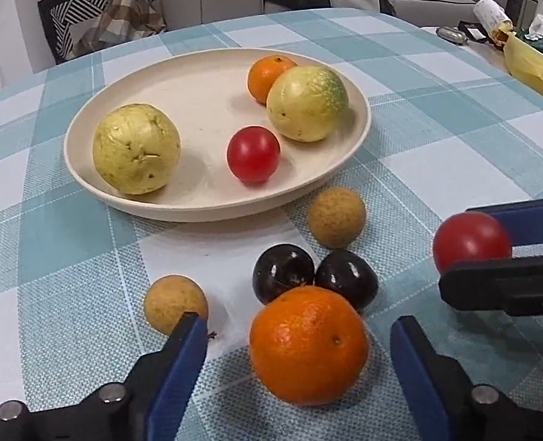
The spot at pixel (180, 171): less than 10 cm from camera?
nope

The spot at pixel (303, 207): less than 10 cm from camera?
nope

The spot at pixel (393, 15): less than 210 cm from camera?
yep

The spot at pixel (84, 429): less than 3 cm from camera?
nope

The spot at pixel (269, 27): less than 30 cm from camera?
nope

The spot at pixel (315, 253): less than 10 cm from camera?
nope

